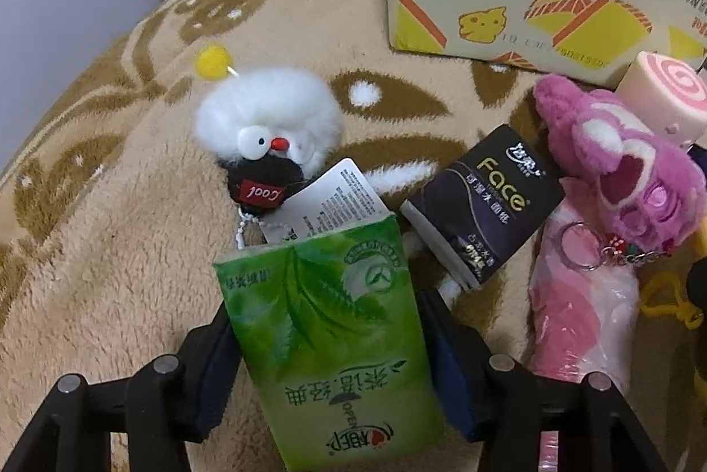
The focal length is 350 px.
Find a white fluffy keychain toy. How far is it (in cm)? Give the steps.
Pixel: (270, 125)
Edges: (212, 152), (337, 103)
Span in the image = sqrt((337 - 212)^2 + (152 - 103)^2) = 134 px
Physical span ≈ 5.5 cm
Distance from the camera = focal length * physical span / span in the image = 350 * 5.5 / 134 = 14.4 cm
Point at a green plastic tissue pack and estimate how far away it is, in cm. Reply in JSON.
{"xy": [324, 310], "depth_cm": 8.7}
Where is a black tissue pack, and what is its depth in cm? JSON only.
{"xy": [481, 207], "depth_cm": 13.1}
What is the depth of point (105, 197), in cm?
15.7
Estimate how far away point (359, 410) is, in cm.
8.4
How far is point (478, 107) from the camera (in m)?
0.18
